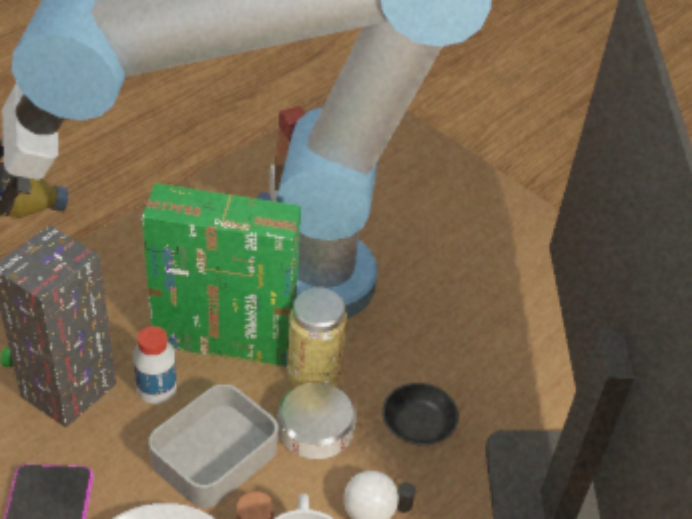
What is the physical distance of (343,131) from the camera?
1216 millimetres

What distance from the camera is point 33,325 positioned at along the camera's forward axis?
116.4cm

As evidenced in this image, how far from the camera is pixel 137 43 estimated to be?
1146 mm

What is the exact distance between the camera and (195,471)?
4.059ft

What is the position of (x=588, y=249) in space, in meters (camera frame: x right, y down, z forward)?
(0.250, -0.011, 1.182)

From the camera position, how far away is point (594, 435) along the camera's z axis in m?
1.07

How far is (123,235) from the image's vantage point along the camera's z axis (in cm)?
147.6

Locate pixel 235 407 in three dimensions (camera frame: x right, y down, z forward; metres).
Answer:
(-0.122, 0.165, 1.295)

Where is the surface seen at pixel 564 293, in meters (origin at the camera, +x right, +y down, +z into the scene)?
(0.243, 0.038, 1.273)

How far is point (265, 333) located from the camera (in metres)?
1.31

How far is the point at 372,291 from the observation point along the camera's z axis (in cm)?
141.0

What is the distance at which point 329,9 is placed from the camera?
110.2cm
